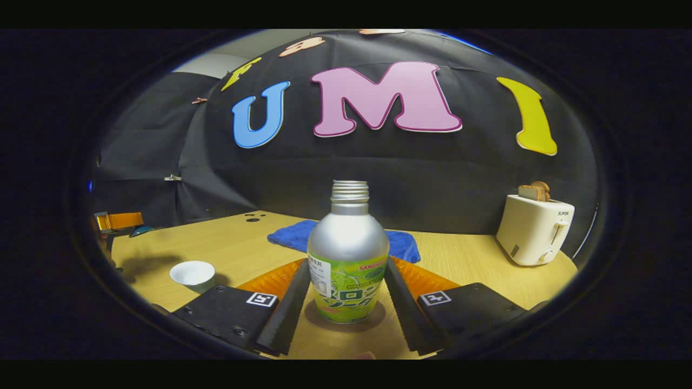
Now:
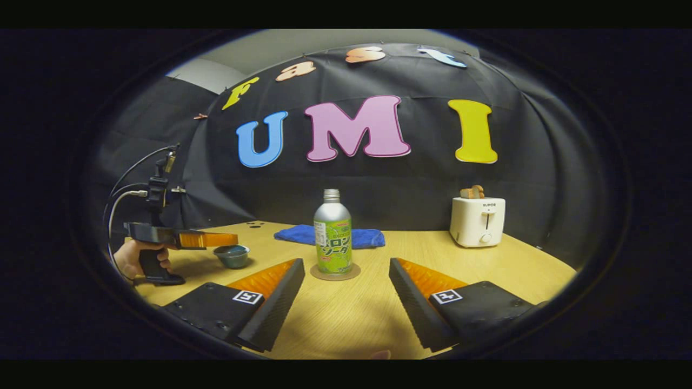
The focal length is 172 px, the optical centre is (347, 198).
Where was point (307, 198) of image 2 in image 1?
[317, 185]
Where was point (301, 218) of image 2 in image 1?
[309, 210]
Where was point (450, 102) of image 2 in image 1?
[499, 79]
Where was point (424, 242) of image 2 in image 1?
[468, 254]
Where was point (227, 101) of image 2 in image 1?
[227, 82]
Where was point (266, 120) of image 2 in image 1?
[264, 93]
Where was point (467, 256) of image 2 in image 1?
[519, 276]
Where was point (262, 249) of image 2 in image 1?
[246, 260]
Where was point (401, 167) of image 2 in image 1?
[447, 148]
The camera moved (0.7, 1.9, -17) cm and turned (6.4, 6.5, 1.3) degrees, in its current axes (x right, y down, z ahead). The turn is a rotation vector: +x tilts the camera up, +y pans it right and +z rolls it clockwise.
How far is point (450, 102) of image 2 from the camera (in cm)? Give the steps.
Same point in image 1: (499, 79)
Lens distortion: too large to triangulate
Estimated depth ~ 43.9 cm
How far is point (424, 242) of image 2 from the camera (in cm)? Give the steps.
Same point in image 1: (468, 254)
Lens distortion: too large to triangulate
Estimated depth ~ 47.5 cm
